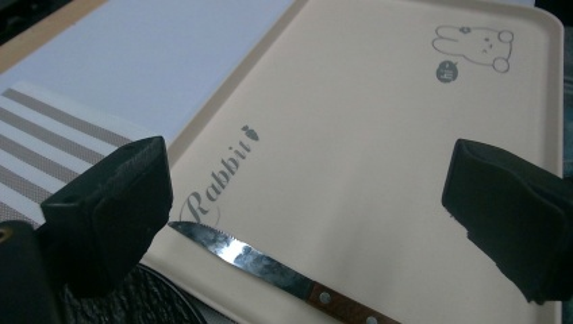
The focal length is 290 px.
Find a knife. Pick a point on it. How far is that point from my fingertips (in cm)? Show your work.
Where the fingertips would meet: at (312, 167), depth ≈ 11.2 cm
Knife: at (223, 246), depth ≈ 19.5 cm
Forward = object depth - fingertip depth = 19.5 - 11.2 = 8.3 cm
Right of the fingertips ≈ -5.2 cm
Down from the fingertips ≈ 5.4 cm
Straight-line distance = √(forward² + right² + down²) = √(8.3² + (-5.2)² + 5.4²) = 11.2 cm
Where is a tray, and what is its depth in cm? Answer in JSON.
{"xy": [373, 84], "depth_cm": 27.4}
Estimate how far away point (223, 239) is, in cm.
19.8
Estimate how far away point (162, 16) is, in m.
0.37
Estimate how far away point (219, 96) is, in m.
0.27
